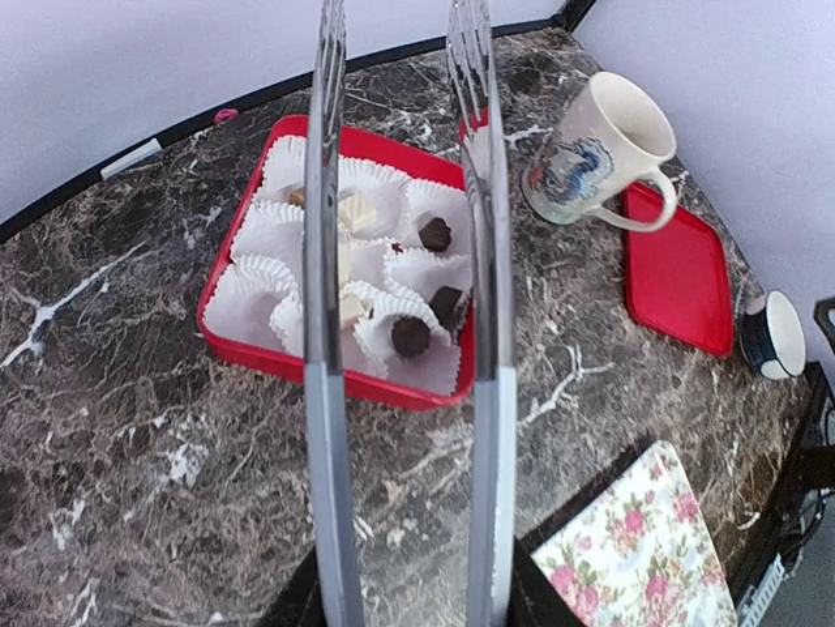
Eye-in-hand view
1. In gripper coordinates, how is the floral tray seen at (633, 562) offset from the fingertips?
right 20.8 cm, down 26.0 cm, forward 15.3 cm
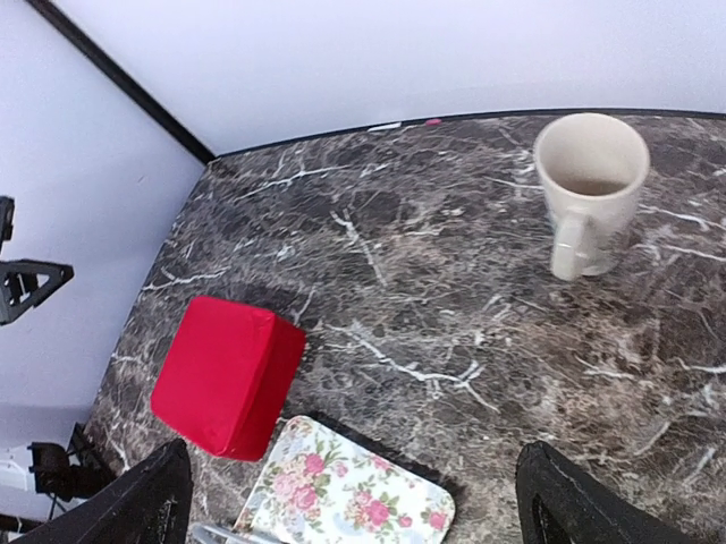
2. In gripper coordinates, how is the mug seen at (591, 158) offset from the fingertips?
right 20.6 cm, up 5.5 cm, forward 23.7 cm
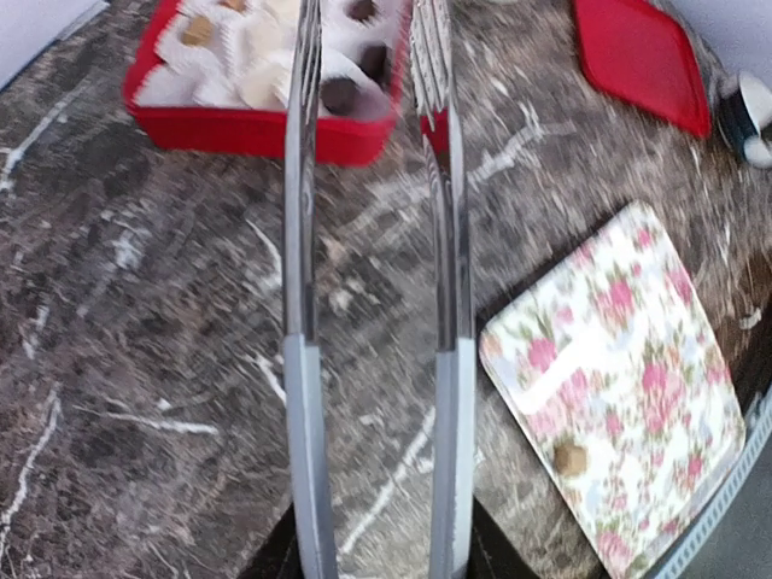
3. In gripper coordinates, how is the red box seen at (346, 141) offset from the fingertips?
left 2.2 cm, up 7.2 cm, forward 20.3 cm
